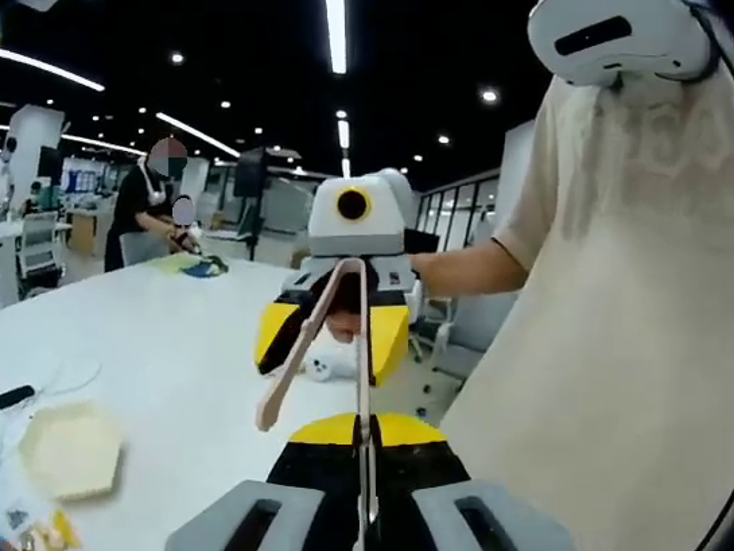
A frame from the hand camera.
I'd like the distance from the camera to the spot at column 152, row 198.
Approx. 116.9 cm.
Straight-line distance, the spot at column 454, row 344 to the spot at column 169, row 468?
Approx. 194.1 cm.
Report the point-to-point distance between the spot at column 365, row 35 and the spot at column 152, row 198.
Approx. 228.9 cm.
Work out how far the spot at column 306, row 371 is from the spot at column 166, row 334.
Approx. 42.2 cm.
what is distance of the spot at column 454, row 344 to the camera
Approx. 196.6 cm.
